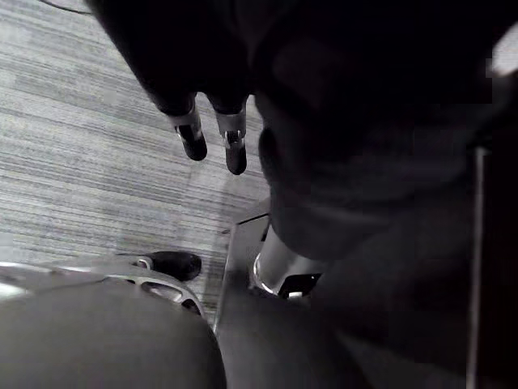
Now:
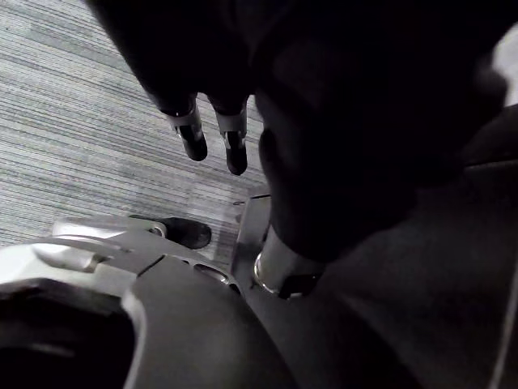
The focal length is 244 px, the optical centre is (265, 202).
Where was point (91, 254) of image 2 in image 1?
moved
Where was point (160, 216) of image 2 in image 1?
[147, 251]
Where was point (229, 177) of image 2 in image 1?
[216, 207]
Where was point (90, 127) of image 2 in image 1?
[73, 168]
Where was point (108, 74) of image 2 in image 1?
[91, 117]
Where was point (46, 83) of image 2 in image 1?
[30, 128]
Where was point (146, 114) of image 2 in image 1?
[131, 152]
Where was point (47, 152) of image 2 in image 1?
[29, 195]
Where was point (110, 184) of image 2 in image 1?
[94, 222]
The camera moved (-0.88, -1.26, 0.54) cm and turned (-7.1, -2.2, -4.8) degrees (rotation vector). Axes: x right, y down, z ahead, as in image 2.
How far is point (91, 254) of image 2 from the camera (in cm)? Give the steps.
Same point in image 1: it moved, so can't triangulate
Estimated depth ≈ 7.4 cm
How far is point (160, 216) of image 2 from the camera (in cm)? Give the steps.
Same point in image 1: (147, 251)
Lens distortion: small
Corrected for the turn = (147, 251) rotated by (7.1, 2.2, 4.8) degrees = (158, 210)
Shift in y = 210 - 216 = -6 px, too small to triangulate
Estimated depth ≈ 55.7 cm
